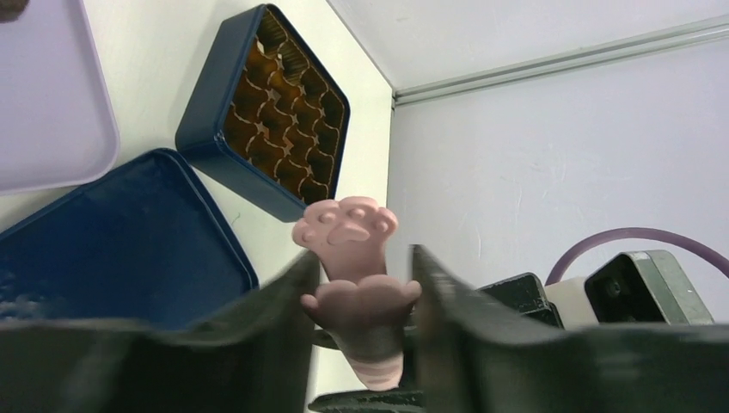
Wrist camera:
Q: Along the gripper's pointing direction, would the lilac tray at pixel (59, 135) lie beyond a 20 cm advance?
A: No.
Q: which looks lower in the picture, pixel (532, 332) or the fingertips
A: Pixel (532, 332).
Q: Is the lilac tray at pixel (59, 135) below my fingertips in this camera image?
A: No.
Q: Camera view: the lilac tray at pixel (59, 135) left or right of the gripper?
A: left
